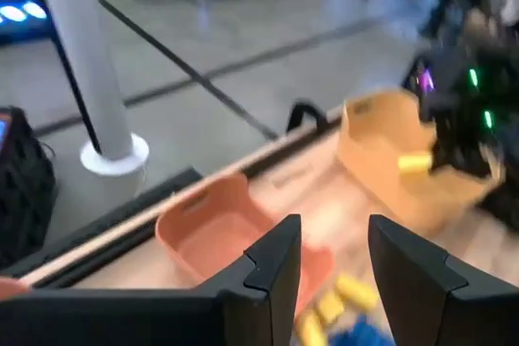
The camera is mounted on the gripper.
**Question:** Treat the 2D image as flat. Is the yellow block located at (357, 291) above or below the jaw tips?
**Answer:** Below.

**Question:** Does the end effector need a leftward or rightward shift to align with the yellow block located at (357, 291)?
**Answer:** Right.

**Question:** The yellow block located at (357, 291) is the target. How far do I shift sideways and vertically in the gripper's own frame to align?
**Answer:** Right 58 mm, down 242 mm.

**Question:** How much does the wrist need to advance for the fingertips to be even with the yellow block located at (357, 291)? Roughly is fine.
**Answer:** 253 mm.

